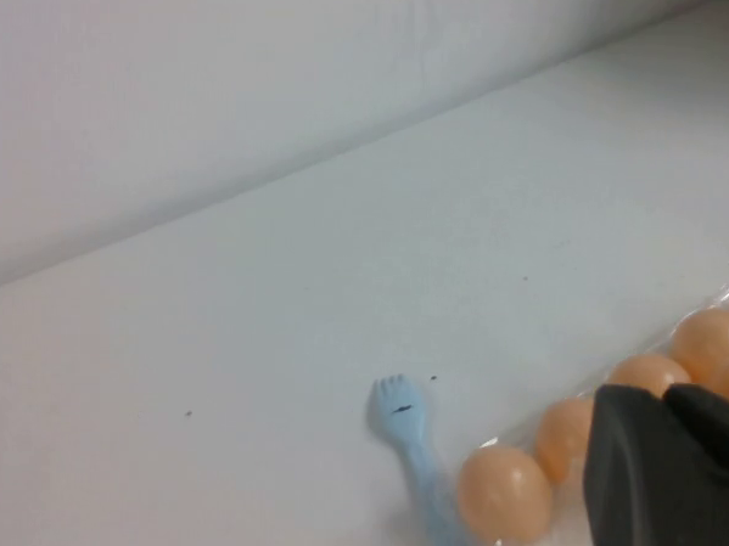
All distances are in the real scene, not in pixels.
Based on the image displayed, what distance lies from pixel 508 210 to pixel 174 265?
276 mm

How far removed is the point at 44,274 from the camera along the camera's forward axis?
64.9 centimetres

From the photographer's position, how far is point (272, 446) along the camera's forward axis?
0.445 metres

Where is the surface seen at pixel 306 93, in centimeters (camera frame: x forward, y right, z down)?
(66.2, -5.2, -16.0)

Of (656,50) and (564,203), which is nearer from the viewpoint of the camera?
(564,203)

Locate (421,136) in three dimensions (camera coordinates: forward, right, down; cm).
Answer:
(69.8, 5.4, -12.8)

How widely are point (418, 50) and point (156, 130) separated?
0.812ft

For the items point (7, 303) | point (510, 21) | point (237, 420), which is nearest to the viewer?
point (237, 420)

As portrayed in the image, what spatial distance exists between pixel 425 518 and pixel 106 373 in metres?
0.264

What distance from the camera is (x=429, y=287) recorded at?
1.728ft

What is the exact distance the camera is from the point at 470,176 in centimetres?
62.7

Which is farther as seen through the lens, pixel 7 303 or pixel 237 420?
pixel 7 303

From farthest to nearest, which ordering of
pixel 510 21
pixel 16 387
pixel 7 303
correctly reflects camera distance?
pixel 510 21 → pixel 7 303 → pixel 16 387

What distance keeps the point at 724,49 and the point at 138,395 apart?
60.4 cm

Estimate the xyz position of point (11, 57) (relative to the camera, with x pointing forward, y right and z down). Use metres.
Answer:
(0.545, -0.255, -0.156)

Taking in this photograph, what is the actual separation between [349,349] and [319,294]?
2.63 inches

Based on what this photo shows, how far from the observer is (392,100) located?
0.705m

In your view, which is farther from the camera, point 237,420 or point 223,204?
point 223,204

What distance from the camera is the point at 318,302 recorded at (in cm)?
54.0

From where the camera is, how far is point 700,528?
0.232 ft

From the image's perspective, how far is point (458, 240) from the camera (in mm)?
562

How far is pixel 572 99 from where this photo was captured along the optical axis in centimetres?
68.9

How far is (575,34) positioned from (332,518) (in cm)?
56.9
